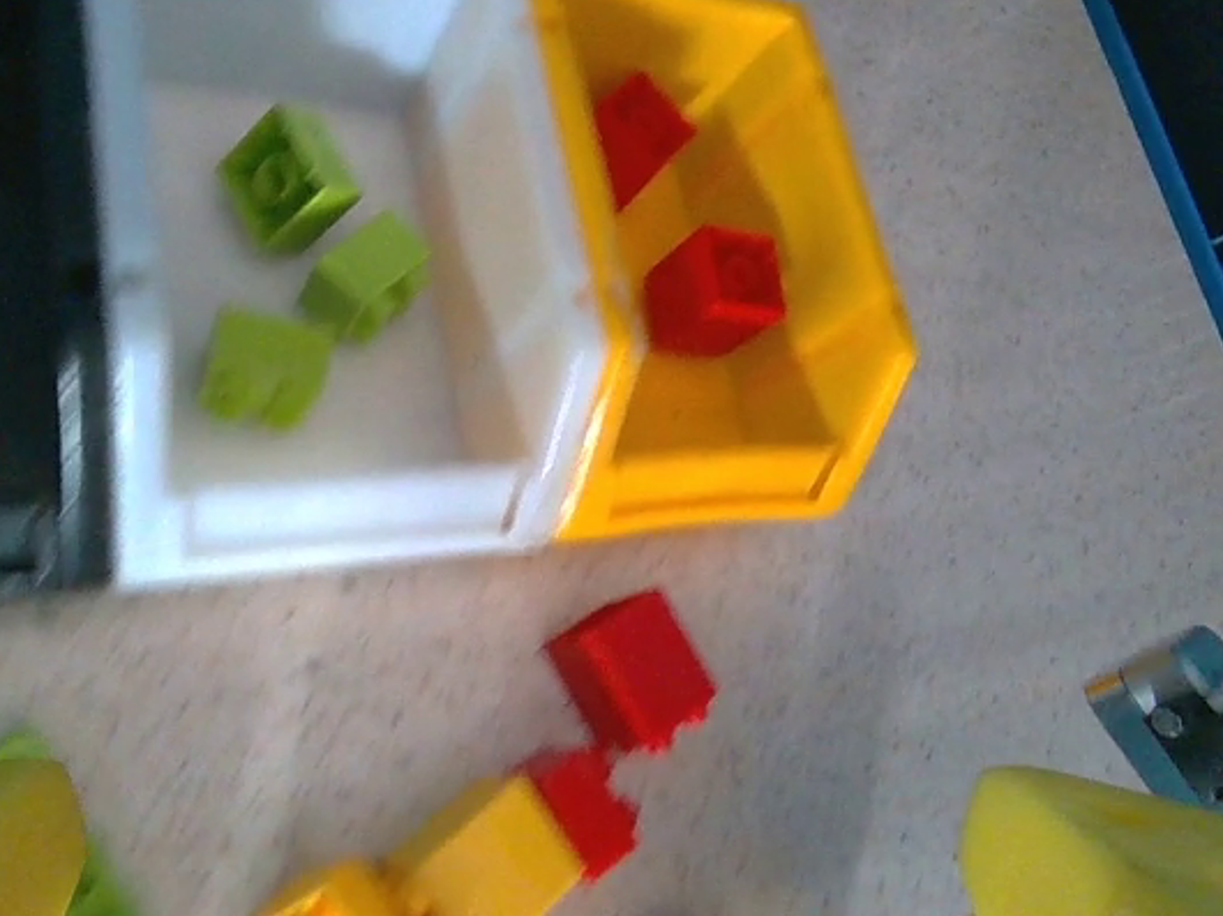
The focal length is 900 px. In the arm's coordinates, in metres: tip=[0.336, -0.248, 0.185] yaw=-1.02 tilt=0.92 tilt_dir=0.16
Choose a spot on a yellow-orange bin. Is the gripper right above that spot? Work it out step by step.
Yellow-orange bin: pixel (737, 471)
Where the gripper would land: (231, 810)
Gap right in the image ≈ 0.142 m
Gap up in the image ≈ 0.105 m
Image right, in the arm's axes = (cos(yaw), sin(yaw)) = (cos(-1.02), sin(-1.02)) = (0.523, -0.852)
Image up, in the arm's axes = (-sin(yaw), cos(yaw)) = (0.852, 0.523)
Move = gap right × image right + gap up × image up = 0.142 × (0.523, -0.852) + 0.105 × (0.852, 0.523) = (0.164, -0.066) m
Target = tip + move = (0.336, -0.248) + (0.164, -0.066) = (0.500, -0.314) m
Length of the move = √(0.164² + (-0.066)²) = 0.177 m
Lined up (within 0.02 m)? 0.177 ≥ 0.02, so no
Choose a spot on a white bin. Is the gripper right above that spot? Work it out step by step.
White bin: pixel (344, 517)
Where the gripper would land: (231, 810)
Gap right in the image ≈ 0.015 m
Gap up in the image ≈ 0.073 m
Image right, in the arm's axes = (cos(yaw), sin(yaw)) = (cos(-1.02), sin(-1.02)) = (0.523, -0.852)
Image up, in the arm's axes = (-sin(yaw), cos(yaw)) = (0.852, 0.523)
Move = gap right × image right + gap up × image up = 0.015 × (0.523, -0.852) + 0.073 × (0.852, 0.523) = (0.070, 0.025) m
Target = tip + move = (0.336, -0.248) + (0.070, 0.025) = (0.406, -0.223) m
Length of the move = √(0.070² + 0.025²) = 0.074 m
Lined up (within 0.02 m)? 0.074 ≥ 0.02, so no
